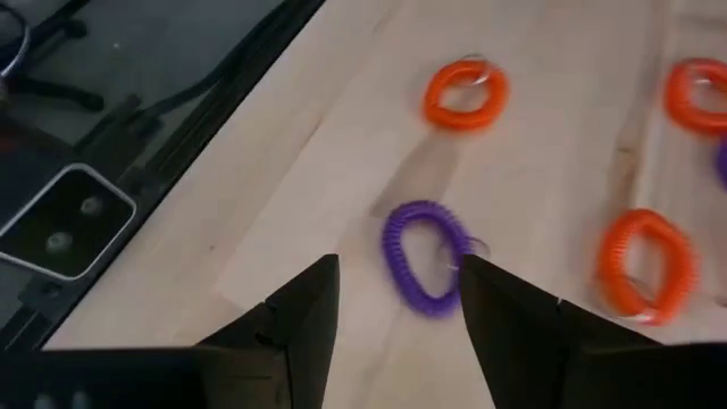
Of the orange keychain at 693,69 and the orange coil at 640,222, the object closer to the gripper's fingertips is the orange coil.
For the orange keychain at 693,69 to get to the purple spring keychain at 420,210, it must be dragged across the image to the left.
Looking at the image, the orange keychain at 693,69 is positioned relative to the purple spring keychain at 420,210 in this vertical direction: up.
